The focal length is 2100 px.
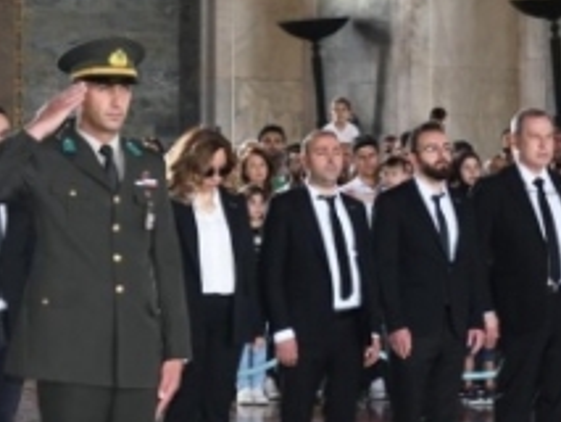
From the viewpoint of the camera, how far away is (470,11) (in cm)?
2065

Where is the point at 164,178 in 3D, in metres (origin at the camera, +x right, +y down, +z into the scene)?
(-0.35, -0.10, 6.30)

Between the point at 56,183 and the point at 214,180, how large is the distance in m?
2.57

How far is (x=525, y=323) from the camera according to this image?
369 inches

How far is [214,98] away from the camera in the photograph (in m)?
23.5

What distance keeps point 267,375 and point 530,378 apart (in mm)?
5047

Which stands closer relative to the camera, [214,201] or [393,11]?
[214,201]

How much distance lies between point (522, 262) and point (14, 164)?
380cm

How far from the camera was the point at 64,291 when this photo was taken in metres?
6.07

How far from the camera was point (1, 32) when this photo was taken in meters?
22.4

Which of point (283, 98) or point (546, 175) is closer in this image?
point (546, 175)

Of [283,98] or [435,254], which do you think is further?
[283,98]

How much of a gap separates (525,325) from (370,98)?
38.8ft

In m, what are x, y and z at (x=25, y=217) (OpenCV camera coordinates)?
(-0.75, 0.02, 6.17)

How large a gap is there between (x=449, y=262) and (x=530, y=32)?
1032 cm

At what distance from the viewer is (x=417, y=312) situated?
363 inches

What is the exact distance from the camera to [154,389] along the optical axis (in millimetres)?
6157

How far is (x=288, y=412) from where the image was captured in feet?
30.1

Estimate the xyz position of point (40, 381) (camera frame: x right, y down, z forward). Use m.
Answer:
(-0.69, 0.49, 6.06)

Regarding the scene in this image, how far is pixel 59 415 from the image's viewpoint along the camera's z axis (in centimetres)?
609

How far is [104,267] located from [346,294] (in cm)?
315
